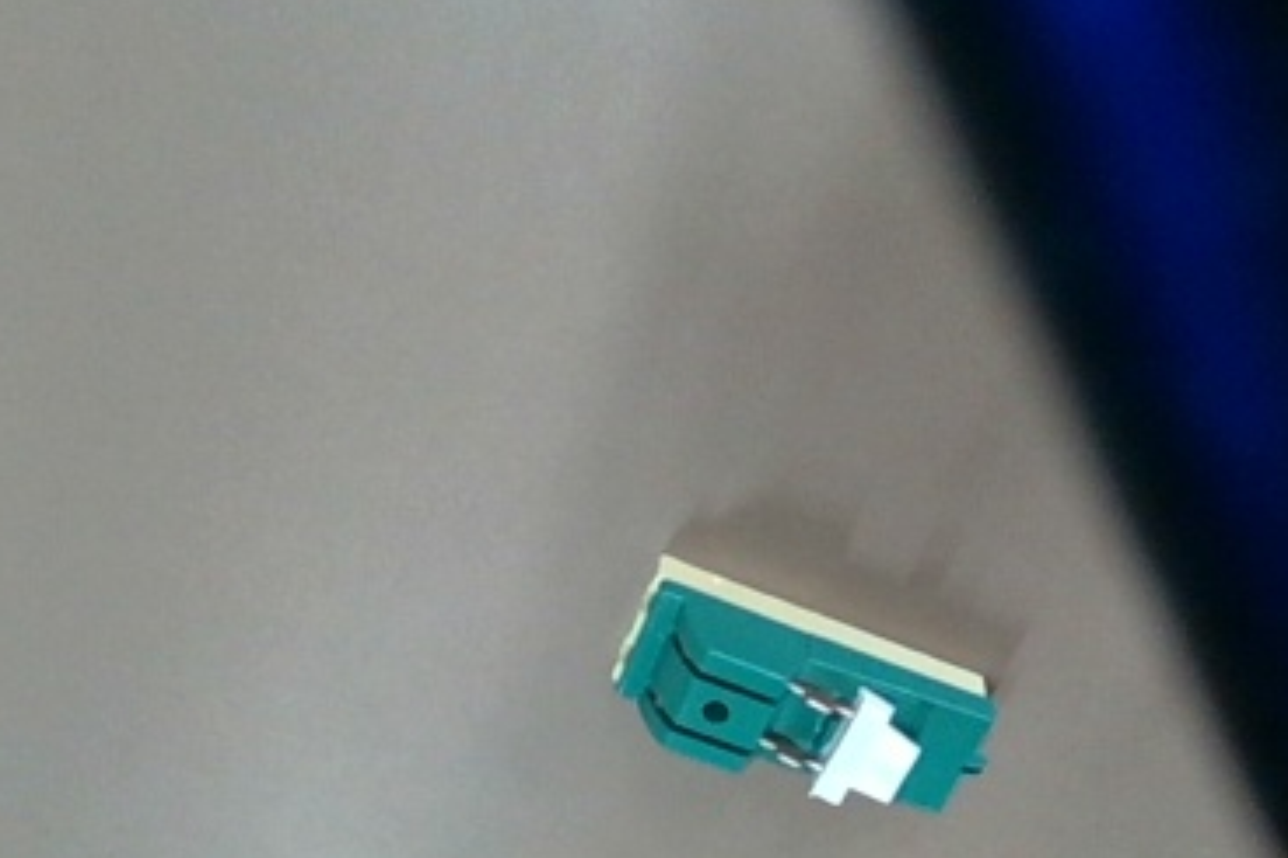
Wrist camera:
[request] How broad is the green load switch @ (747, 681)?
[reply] That'd be about 50 mm.
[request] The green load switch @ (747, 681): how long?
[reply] It's 123 mm long.
